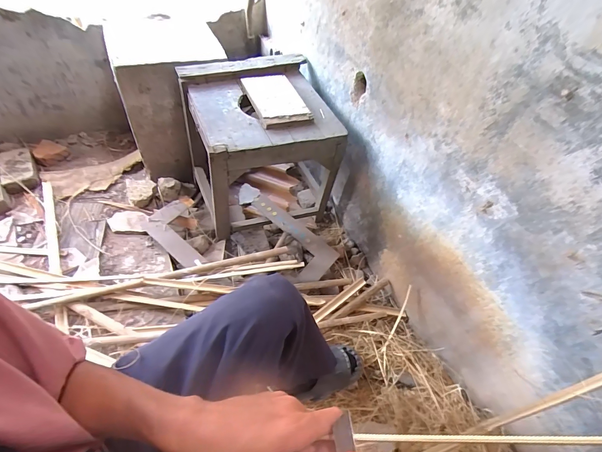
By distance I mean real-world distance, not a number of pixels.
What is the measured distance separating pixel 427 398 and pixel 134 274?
928mm

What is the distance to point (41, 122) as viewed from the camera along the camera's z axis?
4.177ft

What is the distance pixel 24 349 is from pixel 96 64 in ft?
4.295

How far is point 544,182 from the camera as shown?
0.578 meters

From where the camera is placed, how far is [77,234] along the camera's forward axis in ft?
3.602

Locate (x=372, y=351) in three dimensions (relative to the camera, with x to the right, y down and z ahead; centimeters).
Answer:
(21.0, 36.9, 96.3)

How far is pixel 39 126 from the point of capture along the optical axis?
50.46 inches

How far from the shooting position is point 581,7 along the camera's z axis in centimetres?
46.3

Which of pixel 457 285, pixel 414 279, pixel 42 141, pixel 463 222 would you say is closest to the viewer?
pixel 463 222

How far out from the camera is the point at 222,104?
1.007 metres

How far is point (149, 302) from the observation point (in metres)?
0.968

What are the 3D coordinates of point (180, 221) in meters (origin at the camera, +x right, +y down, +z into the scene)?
(-0.433, -0.017, 1.175)

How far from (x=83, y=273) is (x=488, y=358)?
1.168m

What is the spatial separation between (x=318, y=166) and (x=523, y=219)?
0.855 m

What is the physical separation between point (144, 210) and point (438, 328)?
107.6cm

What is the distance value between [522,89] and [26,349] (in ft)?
2.564

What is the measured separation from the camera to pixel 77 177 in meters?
1.271

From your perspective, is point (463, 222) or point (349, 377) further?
point (349, 377)

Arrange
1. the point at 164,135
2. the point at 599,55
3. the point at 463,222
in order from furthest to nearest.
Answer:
the point at 164,135 > the point at 463,222 > the point at 599,55

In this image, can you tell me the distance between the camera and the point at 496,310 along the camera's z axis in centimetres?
74.6

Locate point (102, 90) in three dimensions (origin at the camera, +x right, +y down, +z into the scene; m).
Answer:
(-0.794, -0.540, 1.309)

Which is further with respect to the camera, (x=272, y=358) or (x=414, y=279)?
(x=414, y=279)

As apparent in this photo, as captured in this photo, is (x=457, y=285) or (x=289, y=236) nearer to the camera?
(x=457, y=285)
